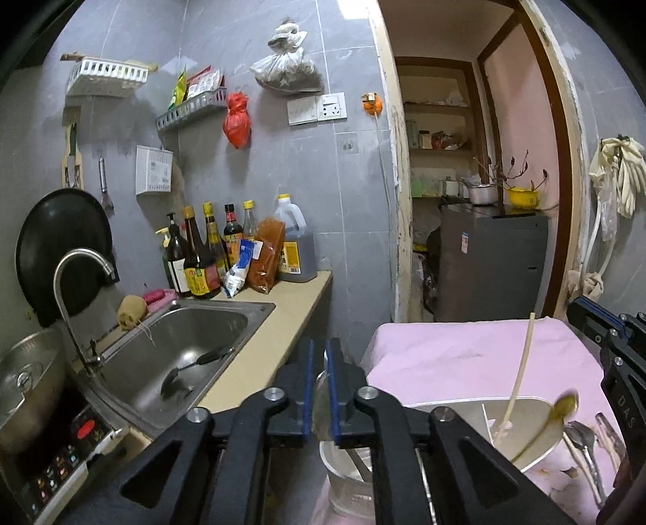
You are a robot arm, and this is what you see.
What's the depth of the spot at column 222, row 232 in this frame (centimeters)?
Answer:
79.6 cm
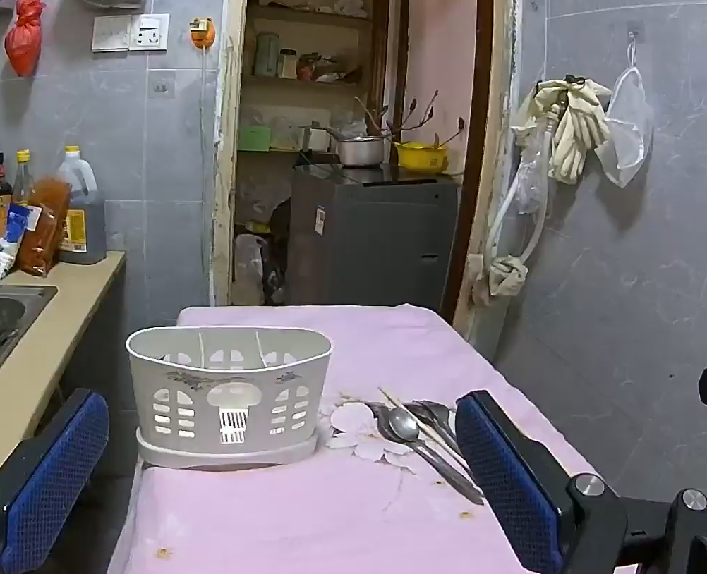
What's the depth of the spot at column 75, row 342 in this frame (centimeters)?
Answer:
53.9 cm
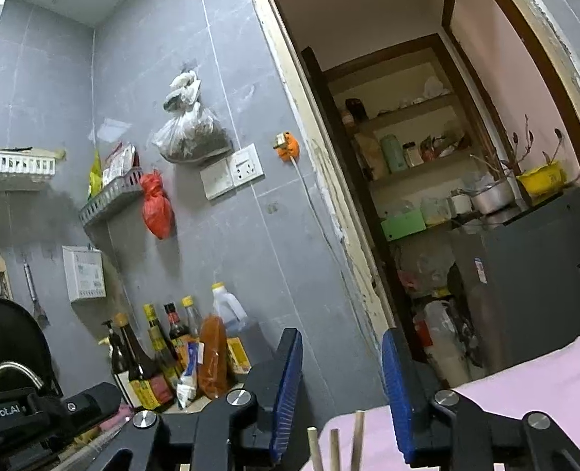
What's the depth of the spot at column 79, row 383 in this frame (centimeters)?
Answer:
68.0 cm
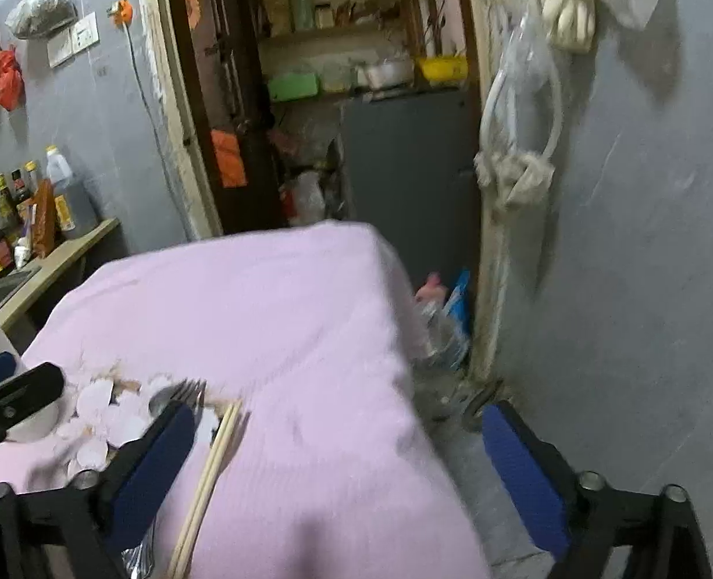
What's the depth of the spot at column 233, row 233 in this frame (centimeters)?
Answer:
94.2 cm
